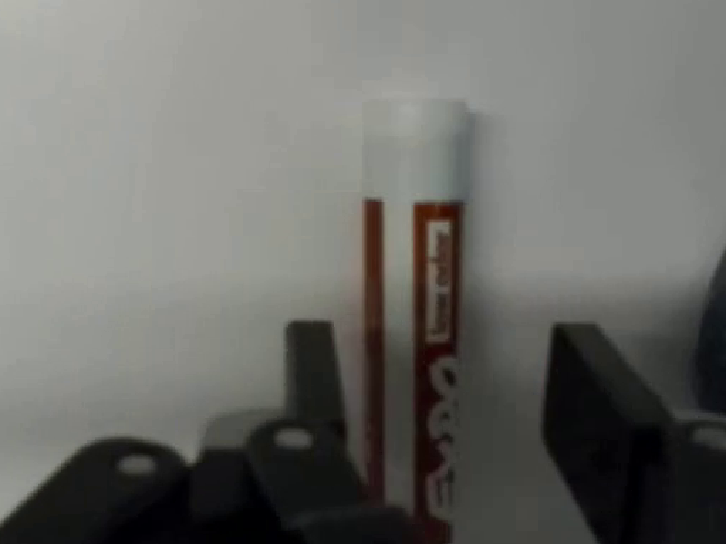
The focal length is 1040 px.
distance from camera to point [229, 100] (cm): 19.1
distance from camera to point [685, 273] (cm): 21.1
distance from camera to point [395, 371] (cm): 19.1
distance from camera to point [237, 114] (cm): 19.1
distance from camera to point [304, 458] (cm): 12.2
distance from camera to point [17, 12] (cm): 18.2
